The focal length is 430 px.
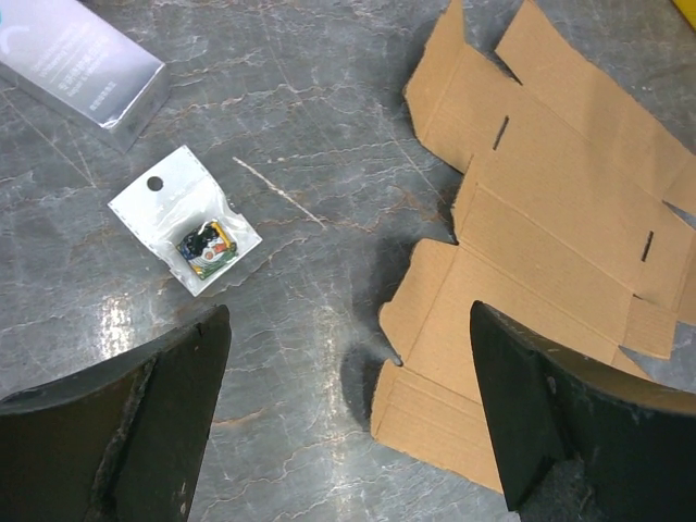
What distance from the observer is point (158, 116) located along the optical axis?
0.774ft

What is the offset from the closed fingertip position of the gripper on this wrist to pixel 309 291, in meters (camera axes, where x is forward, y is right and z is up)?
(0.113, -0.025, 0.001)

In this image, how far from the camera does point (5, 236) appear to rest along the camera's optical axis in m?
0.209

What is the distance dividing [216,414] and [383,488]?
11.8 centimetres

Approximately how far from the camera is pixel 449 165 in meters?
0.302

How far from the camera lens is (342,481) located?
26.4 centimetres

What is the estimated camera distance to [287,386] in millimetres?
255

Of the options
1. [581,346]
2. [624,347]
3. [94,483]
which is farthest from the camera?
[624,347]

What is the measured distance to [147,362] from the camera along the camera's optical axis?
9.3 cm

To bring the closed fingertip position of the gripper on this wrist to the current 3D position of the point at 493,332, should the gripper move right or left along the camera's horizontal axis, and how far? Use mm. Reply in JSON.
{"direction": "right", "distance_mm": 43}

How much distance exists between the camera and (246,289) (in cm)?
24.9

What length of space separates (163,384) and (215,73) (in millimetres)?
208

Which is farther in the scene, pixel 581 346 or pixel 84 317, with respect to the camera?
pixel 581 346

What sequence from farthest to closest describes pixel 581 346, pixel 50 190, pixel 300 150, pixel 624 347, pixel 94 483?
pixel 624 347
pixel 581 346
pixel 300 150
pixel 50 190
pixel 94 483

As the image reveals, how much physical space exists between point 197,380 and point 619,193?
1.224 feet

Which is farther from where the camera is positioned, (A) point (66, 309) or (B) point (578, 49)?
(B) point (578, 49)

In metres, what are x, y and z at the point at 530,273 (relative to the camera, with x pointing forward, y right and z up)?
(0.321, 0.132, -0.009)

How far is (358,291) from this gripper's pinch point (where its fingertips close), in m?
0.124

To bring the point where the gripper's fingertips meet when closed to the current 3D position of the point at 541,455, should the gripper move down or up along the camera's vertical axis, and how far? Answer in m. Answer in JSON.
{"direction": "down", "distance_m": 0.024}

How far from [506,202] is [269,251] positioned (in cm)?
17.9

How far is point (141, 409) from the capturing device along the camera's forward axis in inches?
3.44

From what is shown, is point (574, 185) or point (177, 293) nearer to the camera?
point (177, 293)

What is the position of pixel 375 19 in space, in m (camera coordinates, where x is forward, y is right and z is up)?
(0.286, 0.014, 0.164)

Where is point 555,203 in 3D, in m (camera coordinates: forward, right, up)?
(0.334, 0.158, 0.046)

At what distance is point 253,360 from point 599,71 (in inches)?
13.40

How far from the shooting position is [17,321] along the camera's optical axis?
20.9 cm

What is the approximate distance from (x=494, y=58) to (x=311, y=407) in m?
0.282
